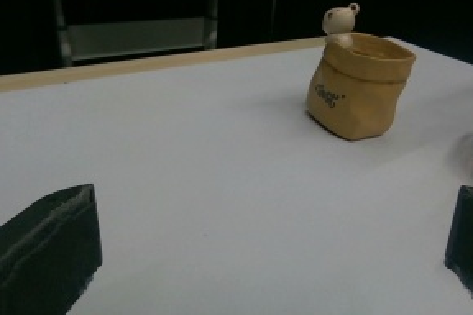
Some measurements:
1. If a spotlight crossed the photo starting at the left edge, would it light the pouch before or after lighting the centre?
after
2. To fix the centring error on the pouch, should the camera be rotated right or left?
right
